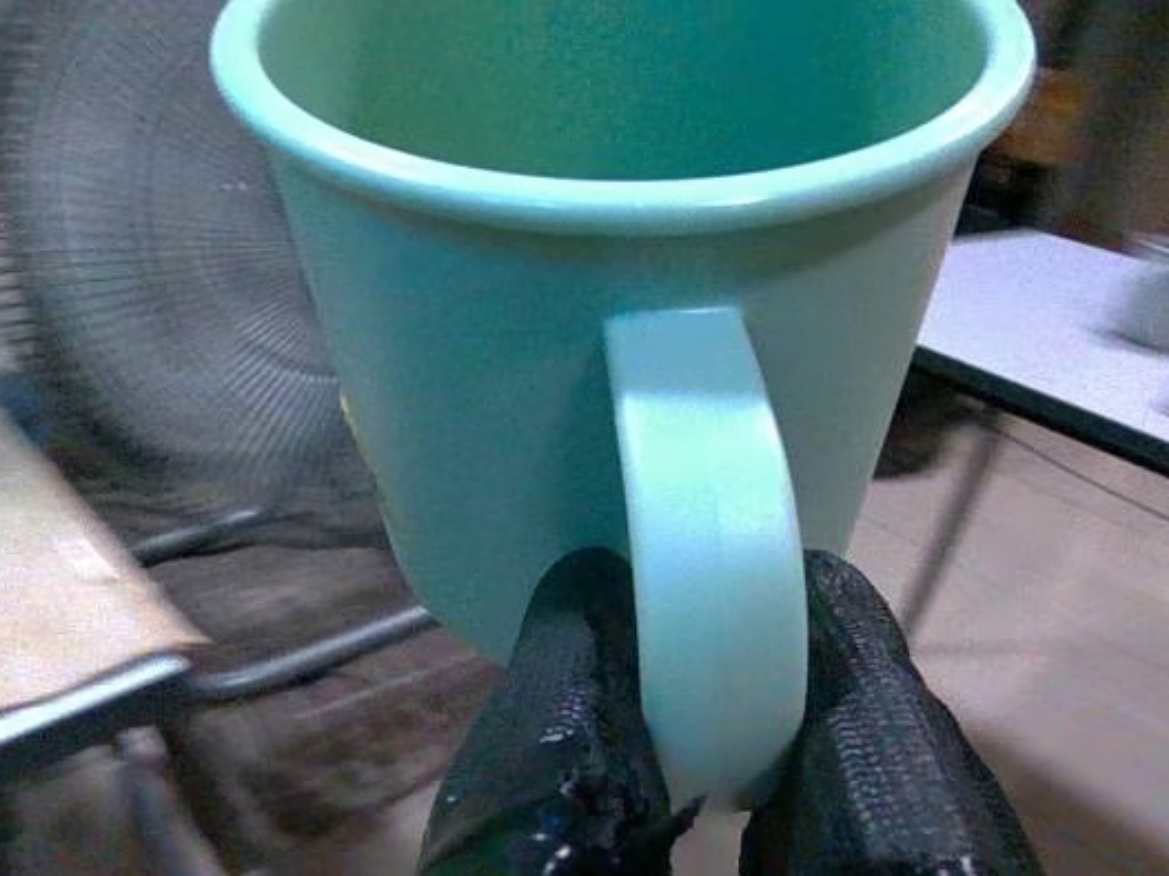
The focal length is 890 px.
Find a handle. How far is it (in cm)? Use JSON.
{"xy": [717, 548], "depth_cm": 6.3}
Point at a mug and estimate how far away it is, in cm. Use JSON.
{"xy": [622, 242], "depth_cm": 7.2}
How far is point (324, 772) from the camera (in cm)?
65.0
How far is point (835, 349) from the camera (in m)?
0.089
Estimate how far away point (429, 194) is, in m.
0.071
